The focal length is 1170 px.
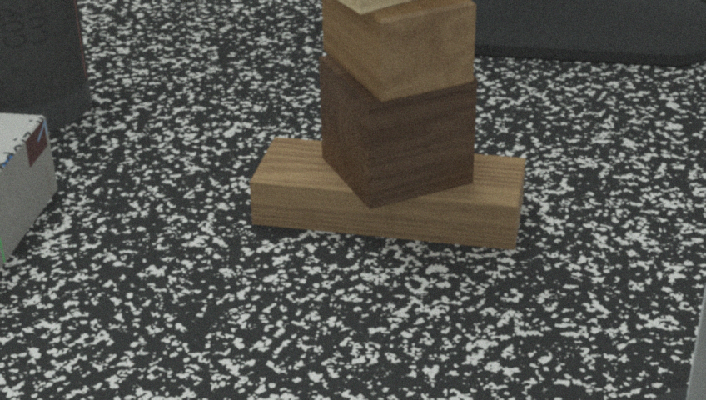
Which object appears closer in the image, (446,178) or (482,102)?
(446,178)

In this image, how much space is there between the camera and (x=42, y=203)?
0.521m

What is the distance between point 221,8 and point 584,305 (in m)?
0.358

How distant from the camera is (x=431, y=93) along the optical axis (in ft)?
1.516

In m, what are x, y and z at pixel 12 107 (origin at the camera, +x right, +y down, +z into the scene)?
(-0.168, -0.046, 0.576)

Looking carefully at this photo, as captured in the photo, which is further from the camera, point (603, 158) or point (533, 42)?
point (533, 42)

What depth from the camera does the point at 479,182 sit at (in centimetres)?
49.4

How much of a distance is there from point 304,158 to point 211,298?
0.276 ft

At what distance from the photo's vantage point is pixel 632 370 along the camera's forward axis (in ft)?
1.381

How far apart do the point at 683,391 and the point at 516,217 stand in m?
0.137

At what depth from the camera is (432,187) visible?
1.591 ft

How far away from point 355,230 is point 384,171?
0.040 metres

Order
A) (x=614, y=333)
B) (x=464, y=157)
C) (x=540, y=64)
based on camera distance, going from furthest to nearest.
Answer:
(x=540, y=64)
(x=464, y=157)
(x=614, y=333)

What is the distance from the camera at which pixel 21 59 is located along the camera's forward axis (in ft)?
1.851

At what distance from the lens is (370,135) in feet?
1.505

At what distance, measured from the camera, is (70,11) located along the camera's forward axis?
1.888ft

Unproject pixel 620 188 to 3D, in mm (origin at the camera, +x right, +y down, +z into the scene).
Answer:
(122, -5, 530)

